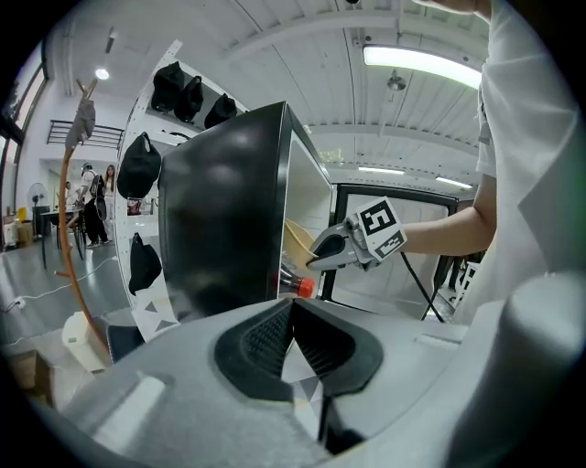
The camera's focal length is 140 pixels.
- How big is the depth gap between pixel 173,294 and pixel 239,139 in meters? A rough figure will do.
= 0.14
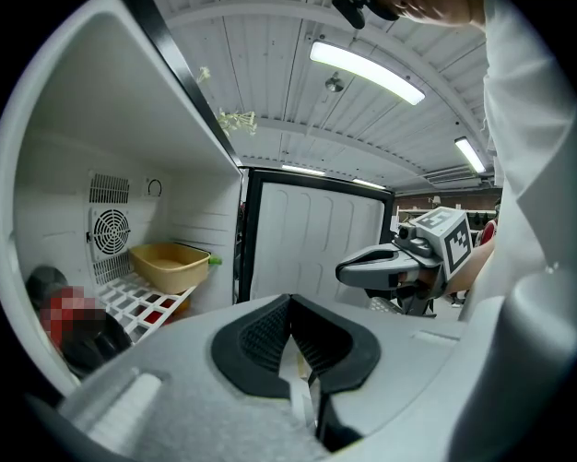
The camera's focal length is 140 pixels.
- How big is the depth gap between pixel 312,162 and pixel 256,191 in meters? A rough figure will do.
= 3.60
